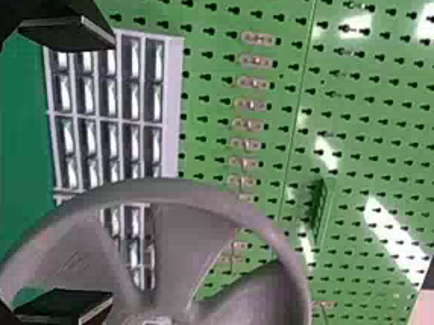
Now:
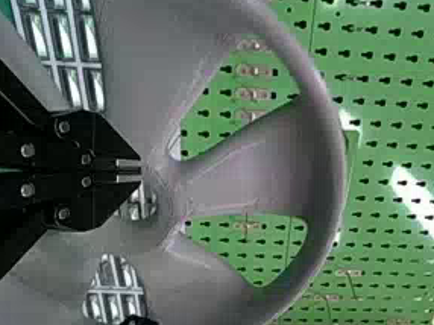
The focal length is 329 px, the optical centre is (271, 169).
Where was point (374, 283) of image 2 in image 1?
[345, 313]
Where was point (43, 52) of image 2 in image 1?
[67, 106]
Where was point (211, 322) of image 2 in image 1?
out of view
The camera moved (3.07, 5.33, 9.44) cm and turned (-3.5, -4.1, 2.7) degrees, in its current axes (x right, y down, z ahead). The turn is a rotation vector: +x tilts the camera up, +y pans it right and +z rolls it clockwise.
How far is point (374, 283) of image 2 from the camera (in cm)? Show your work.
Match in image 1: (345, 313)
Lens distortion: small
Without the rotation = (345, 313) rotated by (3.5, 4.1, -2.7) degrees = (374, 288)
Shift in y = 288 − 283 = 5 px, too small to triangulate
Depth ≈ 96.9 cm
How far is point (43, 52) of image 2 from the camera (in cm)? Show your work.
Match in image 1: (67, 106)
Lens distortion: small
Without the rotation = (67, 106) rotated by (3.5, 4.1, -2.7) degrees = (93, 97)
Shift in x = 93 − 43 = 50 px
Pixels from centre = 93 − 271 = -178 px
Depth = (focal length × move right − pixels from centre × move ahead) / shift = (329 × 3.07 − (-178) × 9.44) / 50 = (1010.03 − (-1680.32)) / 50 = 2690.35 / 50 = 53.8 cm
